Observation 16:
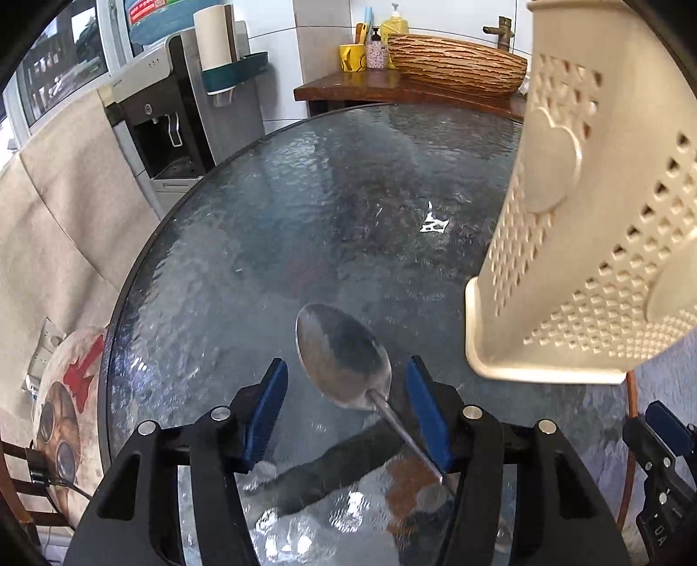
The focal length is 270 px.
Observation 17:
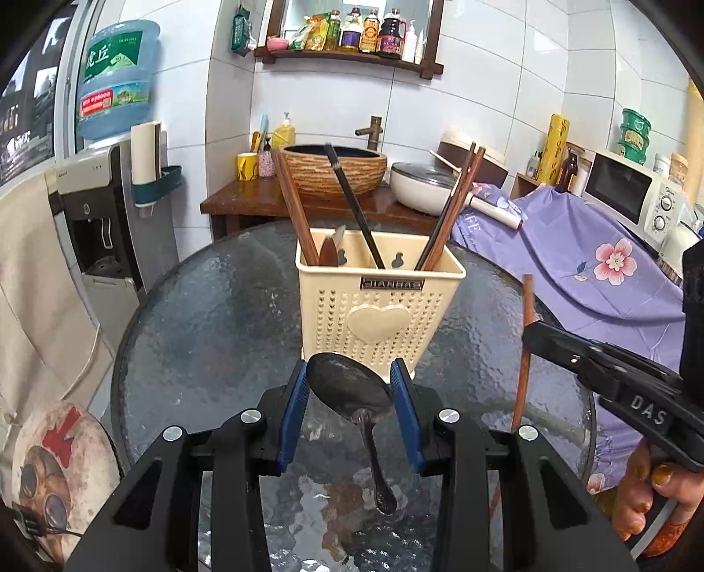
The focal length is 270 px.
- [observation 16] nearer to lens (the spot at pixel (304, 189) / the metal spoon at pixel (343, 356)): metal spoon at pixel (343, 356)
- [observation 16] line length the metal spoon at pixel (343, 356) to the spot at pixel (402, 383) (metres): 0.03
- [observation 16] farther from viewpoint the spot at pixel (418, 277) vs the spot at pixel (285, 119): spot at pixel (285, 119)
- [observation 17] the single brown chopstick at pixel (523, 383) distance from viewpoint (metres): 0.14
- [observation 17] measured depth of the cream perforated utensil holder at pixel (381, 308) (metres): 0.23
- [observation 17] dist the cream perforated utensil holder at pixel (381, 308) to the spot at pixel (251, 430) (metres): 0.17
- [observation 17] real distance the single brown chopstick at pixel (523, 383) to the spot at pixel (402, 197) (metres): 0.74
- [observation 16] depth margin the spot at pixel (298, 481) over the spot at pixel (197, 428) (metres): 0.04
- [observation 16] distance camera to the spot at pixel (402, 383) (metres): 0.12
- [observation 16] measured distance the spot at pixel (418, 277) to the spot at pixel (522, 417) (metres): 0.10
